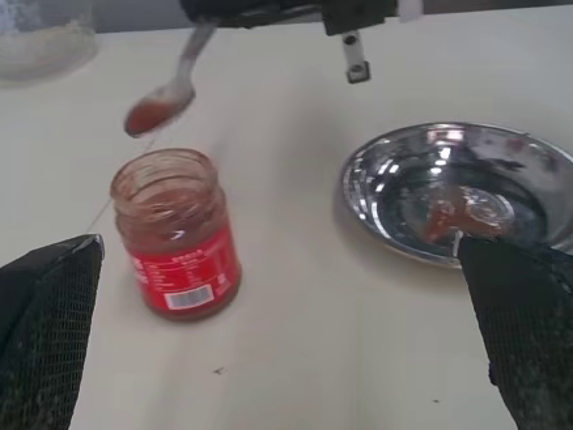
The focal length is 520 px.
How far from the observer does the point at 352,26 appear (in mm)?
247

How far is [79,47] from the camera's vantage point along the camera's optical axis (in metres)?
0.625

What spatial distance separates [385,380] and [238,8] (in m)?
0.195

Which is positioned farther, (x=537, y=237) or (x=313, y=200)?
(x=313, y=200)

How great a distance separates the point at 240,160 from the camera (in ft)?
1.361

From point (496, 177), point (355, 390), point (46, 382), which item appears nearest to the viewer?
point (46, 382)

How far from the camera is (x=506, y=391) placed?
8.9cm

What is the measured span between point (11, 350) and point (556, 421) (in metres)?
0.074

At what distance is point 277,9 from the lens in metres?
0.248

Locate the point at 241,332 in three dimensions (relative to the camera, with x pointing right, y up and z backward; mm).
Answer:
(-25, -65, -283)

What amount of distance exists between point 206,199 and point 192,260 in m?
0.033

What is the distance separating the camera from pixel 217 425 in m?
0.240

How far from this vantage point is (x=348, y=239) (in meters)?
0.330

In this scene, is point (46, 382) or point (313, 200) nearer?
point (46, 382)

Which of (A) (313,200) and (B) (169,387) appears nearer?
(B) (169,387)

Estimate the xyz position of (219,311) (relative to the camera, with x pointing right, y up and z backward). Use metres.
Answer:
(-0.039, -0.056, -0.296)

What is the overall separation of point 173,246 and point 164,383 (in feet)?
0.237

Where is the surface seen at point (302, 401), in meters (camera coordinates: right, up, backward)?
(0.007, -0.088, -0.246)

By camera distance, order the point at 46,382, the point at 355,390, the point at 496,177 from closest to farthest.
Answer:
the point at 46,382
the point at 355,390
the point at 496,177

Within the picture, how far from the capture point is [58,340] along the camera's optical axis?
74 millimetres

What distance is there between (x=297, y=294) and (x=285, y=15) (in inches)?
6.01

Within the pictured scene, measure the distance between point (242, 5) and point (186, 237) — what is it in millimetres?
117

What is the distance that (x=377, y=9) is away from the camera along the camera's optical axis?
0.787 ft
